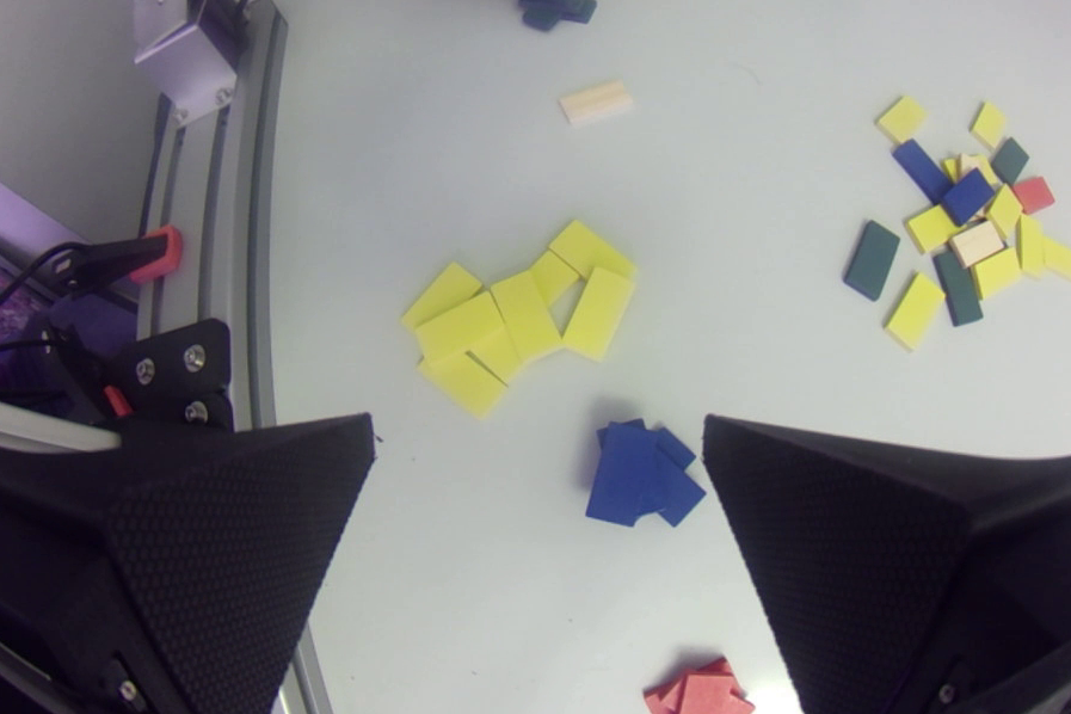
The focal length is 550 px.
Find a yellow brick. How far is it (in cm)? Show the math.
Pixel: (605, 295)
Opposite edges: (580, 352), (616, 273)
Span in pixels = sqrt((616 - 580)^2 + (352 - 273)^2) = 87 px
True span: about 4.1 cm
Depth = focal length * true span / span in pixels = 550 * 4.1 / 87 = 25.9 cm
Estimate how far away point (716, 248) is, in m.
0.271
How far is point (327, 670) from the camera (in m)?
0.216
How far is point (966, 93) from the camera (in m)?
0.287
